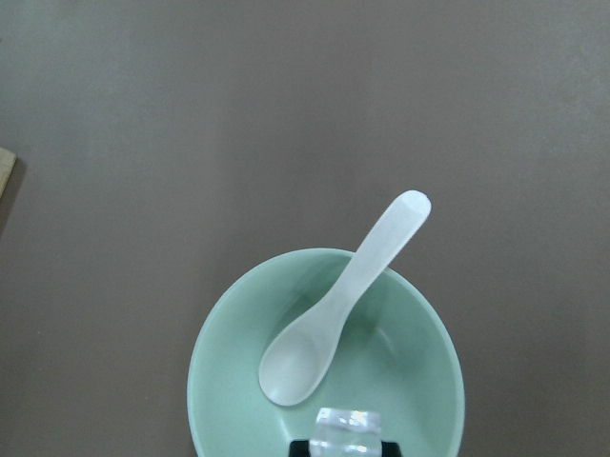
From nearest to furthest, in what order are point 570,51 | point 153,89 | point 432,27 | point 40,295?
point 570,51, point 432,27, point 40,295, point 153,89

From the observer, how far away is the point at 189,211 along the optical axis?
32.3 centimetres

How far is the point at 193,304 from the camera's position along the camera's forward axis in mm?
301

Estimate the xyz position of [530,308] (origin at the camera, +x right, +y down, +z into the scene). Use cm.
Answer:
(12.3, 4.5, 24.2)

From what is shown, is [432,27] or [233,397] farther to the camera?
[432,27]

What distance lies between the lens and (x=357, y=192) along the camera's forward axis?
290 millimetres

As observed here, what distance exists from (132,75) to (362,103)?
207 millimetres

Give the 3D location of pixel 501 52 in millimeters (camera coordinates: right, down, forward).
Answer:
(128, -115, 289)

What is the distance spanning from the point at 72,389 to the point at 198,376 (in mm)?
140

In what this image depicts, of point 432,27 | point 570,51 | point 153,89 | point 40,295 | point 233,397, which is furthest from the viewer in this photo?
point 153,89

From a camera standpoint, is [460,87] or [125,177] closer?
[460,87]

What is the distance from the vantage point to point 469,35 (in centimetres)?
29.9

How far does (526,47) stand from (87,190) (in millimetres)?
339

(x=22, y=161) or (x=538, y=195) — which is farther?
(x=22, y=161)

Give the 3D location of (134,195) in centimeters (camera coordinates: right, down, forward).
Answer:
(-13.3, -2.4, 34.1)

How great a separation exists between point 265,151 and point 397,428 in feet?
0.652

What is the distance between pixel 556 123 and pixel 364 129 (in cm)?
11.7

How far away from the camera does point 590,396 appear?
8.77 inches

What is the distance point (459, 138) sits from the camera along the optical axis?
0.920 feet

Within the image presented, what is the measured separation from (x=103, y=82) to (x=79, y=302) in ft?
0.633

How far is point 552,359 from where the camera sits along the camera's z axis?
0.762 feet

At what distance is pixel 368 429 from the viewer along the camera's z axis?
5.24 inches

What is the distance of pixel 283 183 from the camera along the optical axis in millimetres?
307
